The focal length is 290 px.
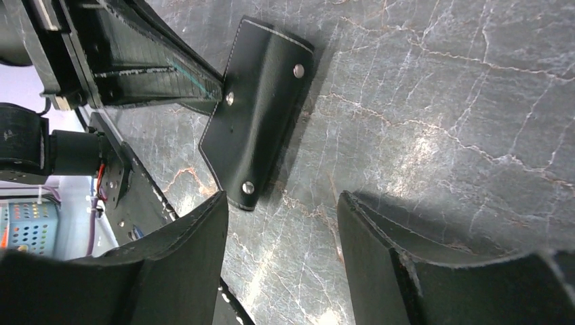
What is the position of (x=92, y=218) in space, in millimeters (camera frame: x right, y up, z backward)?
(-301, -85, -452)

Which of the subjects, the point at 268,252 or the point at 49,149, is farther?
the point at 49,149

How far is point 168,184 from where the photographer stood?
297 millimetres

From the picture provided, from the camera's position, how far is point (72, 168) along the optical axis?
0.39 m

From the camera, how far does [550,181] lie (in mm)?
98

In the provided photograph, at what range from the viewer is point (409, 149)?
13.1cm

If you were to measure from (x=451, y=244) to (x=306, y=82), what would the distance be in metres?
0.11

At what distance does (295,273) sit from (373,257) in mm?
97

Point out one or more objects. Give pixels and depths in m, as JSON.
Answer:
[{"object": "card holder", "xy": [262, 108], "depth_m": 0.172}]

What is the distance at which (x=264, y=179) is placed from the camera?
0.598ft

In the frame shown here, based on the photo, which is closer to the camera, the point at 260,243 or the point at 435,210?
the point at 435,210

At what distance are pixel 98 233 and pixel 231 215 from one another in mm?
343

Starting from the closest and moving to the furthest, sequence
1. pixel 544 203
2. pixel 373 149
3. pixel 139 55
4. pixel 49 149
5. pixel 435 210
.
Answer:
1. pixel 544 203
2. pixel 435 210
3. pixel 373 149
4. pixel 139 55
5. pixel 49 149

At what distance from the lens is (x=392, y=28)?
14.0 cm

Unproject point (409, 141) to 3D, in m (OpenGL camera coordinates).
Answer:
(0.056, 0.010, -0.132)

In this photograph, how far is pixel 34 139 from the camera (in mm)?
348

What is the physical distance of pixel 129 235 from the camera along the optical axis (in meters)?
0.34

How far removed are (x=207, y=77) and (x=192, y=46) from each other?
9.9 centimetres
